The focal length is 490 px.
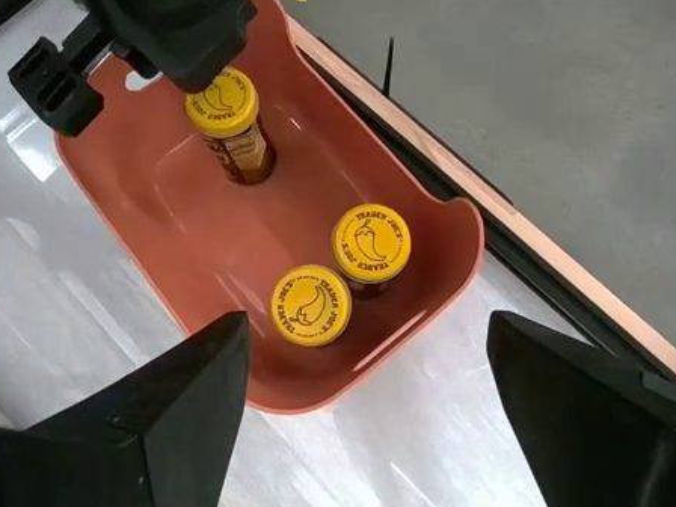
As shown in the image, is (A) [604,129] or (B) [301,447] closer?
(B) [301,447]

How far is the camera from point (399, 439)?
390 mm

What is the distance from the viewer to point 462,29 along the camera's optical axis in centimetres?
150.1

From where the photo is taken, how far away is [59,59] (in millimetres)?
267

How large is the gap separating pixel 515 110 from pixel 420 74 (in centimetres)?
30.0

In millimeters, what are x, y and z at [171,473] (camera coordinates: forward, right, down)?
(66, -23, 30)

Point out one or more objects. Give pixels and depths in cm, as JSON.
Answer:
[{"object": "orange plastic bin", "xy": [177, 222], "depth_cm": 42.8}]

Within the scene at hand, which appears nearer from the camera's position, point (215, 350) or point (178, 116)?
point (215, 350)

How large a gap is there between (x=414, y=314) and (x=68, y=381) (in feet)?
0.963

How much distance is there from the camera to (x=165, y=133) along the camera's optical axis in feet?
1.379

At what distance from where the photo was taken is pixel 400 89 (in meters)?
1.456

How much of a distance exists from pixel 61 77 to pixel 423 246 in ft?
0.879

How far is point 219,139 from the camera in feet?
1.154

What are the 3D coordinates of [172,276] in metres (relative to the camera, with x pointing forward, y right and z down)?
(0.350, -0.120, 0.017)

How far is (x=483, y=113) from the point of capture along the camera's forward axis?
4.724 feet

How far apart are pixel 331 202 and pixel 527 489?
27.9cm

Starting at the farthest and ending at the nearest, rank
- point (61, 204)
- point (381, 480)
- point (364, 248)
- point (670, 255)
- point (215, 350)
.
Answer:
point (670, 255) → point (61, 204) → point (381, 480) → point (364, 248) → point (215, 350)

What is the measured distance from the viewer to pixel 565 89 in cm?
145.7
